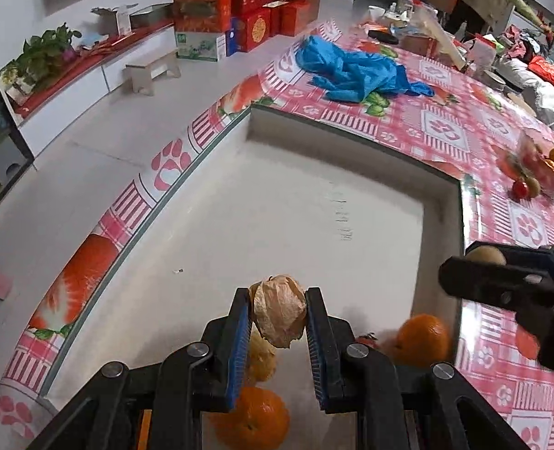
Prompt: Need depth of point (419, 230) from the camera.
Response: 22.0 cm

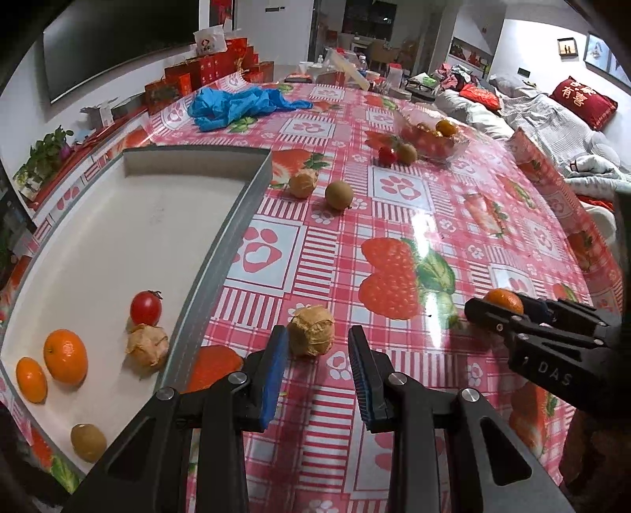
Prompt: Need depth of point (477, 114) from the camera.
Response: 119.7 cm

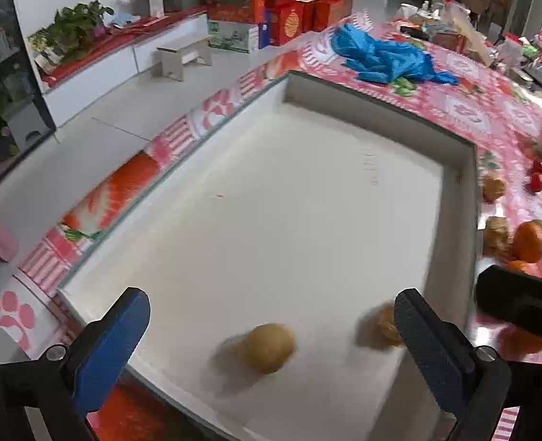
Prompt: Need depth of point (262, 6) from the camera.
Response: 147.0 cm

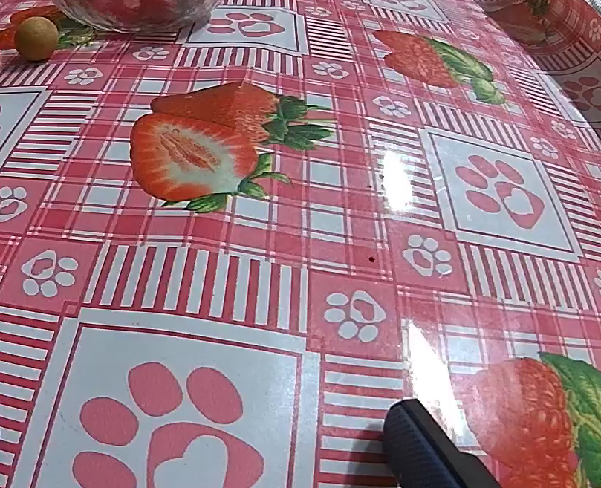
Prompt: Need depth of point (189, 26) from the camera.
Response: 25.4 cm

